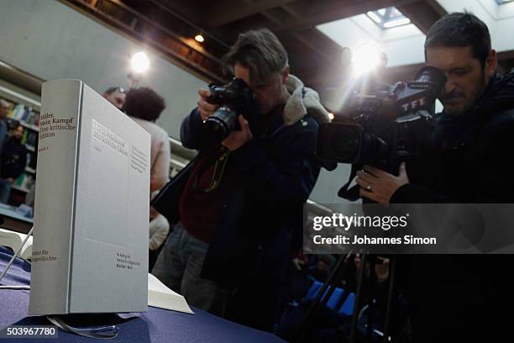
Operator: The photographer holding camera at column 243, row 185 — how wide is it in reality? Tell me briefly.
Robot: Roughly 0.46 m.
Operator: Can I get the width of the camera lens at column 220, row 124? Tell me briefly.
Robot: Around 0.08 m across.
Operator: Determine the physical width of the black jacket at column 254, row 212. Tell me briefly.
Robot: About 0.52 m.
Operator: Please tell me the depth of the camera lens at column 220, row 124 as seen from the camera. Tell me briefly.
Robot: Roughly 2.15 m from the viewpoint.
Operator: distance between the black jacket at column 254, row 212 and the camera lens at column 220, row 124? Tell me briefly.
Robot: ~0.37 m
